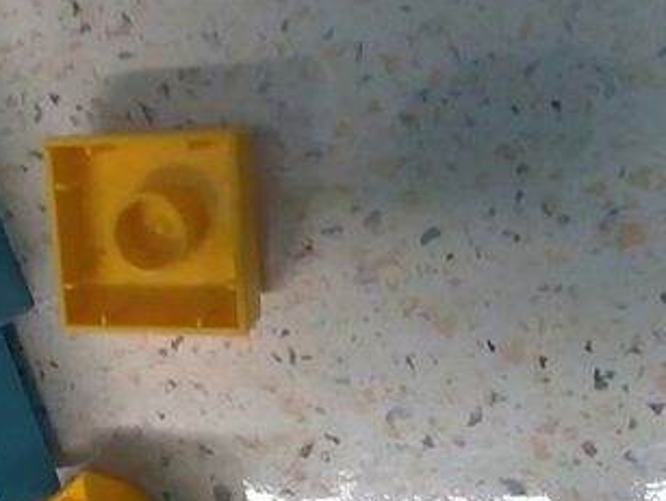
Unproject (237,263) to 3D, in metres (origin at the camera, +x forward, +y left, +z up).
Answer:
(0.133, 0.015, -0.002)

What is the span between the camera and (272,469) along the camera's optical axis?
0.148 m

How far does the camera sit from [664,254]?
13.1 centimetres

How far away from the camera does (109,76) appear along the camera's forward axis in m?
0.141

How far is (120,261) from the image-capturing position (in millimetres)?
137

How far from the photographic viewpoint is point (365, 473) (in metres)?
0.146

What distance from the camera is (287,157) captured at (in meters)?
0.138

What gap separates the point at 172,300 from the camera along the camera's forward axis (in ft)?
0.446

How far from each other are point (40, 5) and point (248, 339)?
0.220ft

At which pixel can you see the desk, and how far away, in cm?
(549,40), 12.8 cm

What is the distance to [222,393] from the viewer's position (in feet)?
0.483

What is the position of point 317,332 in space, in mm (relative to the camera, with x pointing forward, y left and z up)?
(143, 3, -14)

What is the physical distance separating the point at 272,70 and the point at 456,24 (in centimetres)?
3.0

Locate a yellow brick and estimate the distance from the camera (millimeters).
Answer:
[155, 230], 135 millimeters

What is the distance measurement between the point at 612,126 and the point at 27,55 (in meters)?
0.096

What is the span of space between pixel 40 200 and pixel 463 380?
0.079m
